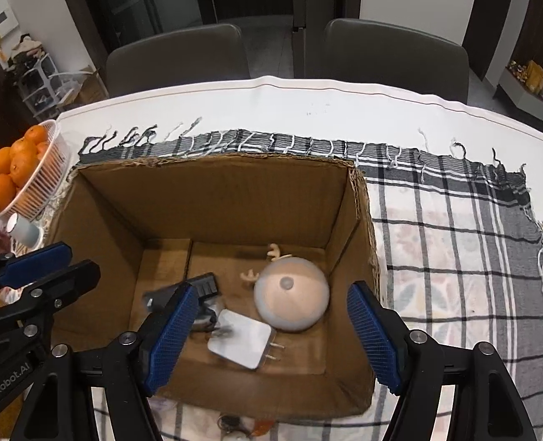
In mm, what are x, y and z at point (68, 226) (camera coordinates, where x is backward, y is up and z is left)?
(-169, -5, 173)

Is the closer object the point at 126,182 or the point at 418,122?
the point at 126,182

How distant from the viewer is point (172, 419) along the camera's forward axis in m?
0.203

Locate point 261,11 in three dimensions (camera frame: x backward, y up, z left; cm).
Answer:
(-230.7, 249.7, 12.4)

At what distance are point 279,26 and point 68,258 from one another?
299.5cm

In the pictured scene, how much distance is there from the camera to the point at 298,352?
22.9 cm

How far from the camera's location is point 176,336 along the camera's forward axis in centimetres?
8.6

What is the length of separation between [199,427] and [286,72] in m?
2.002

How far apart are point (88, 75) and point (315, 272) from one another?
179.0 cm

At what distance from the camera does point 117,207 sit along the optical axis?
9.07 inches

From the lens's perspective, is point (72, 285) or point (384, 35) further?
point (384, 35)

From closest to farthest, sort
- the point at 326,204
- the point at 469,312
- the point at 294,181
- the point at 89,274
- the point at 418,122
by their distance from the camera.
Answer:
the point at 89,274 → the point at 294,181 → the point at 326,204 → the point at 469,312 → the point at 418,122

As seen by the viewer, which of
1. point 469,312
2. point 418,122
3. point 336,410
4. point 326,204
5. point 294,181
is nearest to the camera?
point 336,410

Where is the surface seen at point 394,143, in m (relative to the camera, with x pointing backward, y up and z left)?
(-0.359, 0.122, -0.193)

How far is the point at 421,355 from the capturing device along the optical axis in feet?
0.204

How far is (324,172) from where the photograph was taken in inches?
6.46

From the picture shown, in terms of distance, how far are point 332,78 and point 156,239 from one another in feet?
1.534

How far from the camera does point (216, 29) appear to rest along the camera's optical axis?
1.348 feet

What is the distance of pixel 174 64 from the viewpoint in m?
0.466

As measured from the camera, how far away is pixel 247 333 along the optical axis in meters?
0.219

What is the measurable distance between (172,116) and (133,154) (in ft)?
0.344

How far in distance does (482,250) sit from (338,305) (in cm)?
24.4

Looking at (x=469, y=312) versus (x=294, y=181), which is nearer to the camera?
(x=294, y=181)
